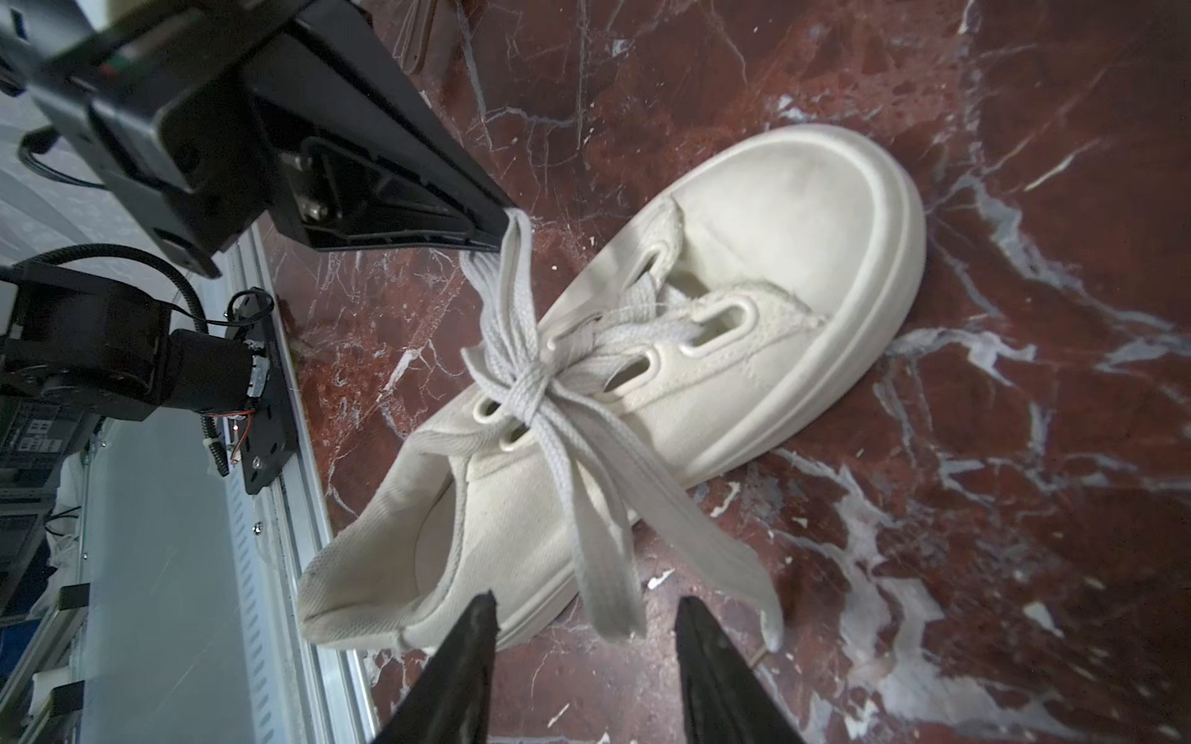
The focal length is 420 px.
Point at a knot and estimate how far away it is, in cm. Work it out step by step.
Pixel: (527, 391)
Opposite edges: (515, 416), (540, 361)
Size in pixels = √((540 - 515)² + (416 - 361)²) = 60 px
Actual size ≈ 1.7 cm
Depth = focal length × actual size / size in pixels = 420 × 1.7 / 60 = 11.9 cm
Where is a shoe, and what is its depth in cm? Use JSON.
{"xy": [738, 305], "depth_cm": 12.5}
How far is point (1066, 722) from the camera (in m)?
0.112
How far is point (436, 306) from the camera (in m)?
0.285
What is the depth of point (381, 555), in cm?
16.1
